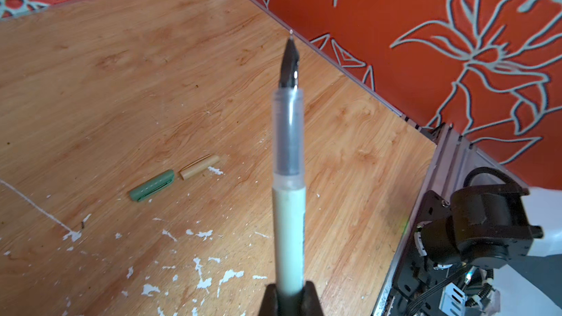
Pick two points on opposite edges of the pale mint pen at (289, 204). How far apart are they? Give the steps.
Physical size: about 1.2 cm
Edge pixels: (273, 204), (305, 204)
Size in pixels = 305 - 273 = 32 px
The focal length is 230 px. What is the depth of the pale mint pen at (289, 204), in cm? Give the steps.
Distance = focal length * physical size / size in pixels = 230 * 1.2 / 32 = 8.6 cm
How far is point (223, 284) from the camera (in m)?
0.284
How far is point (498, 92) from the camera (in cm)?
46.9
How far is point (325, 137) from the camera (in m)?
0.441
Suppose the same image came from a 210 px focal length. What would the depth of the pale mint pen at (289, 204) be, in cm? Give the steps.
Distance = focal length * physical size / size in pixels = 210 * 1.2 / 32 = 7.9 cm
